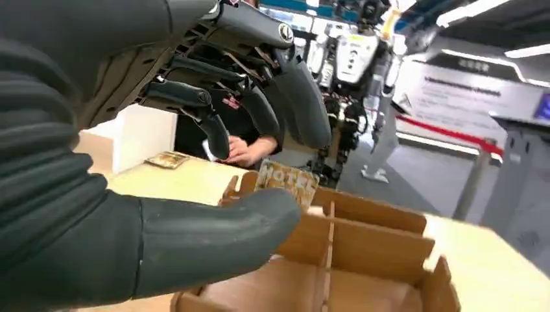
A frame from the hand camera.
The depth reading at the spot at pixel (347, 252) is 0.274 m.
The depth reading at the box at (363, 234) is 0.266 m.
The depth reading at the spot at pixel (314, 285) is 0.256 m.
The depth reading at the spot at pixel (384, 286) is 0.277 m.
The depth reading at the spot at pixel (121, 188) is 0.498 m.
